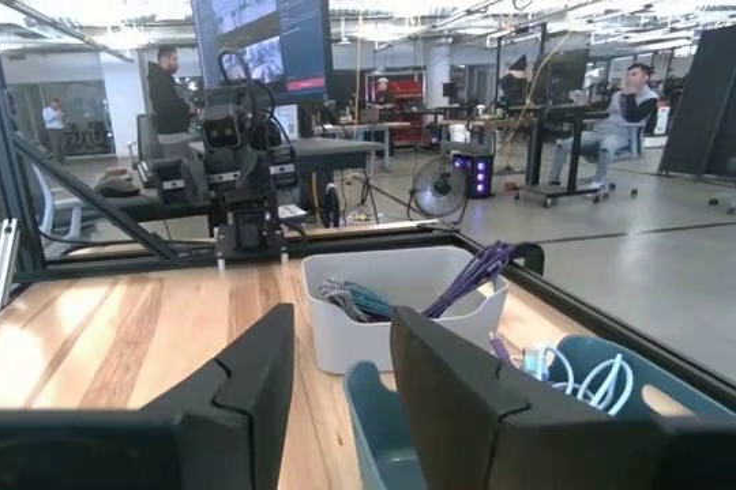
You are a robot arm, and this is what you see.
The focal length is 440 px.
Hey, is the white bin at <408, 274> within 80 centimeters of your fingertips right now? (yes/no) yes
